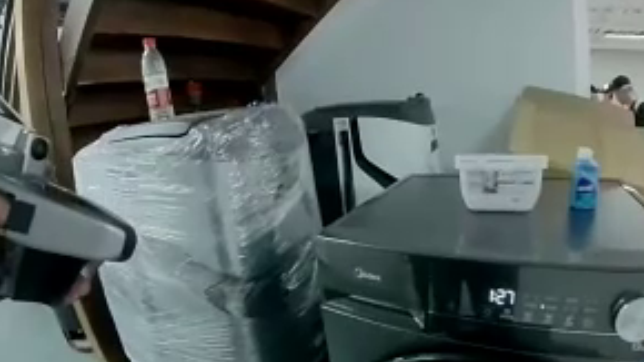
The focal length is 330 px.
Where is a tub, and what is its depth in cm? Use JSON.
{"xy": [502, 183], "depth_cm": 57.1}
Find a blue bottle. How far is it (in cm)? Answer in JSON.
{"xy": [587, 183], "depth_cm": 54.6}
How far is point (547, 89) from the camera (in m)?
1.516
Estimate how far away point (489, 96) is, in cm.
163.6
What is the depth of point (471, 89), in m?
1.656
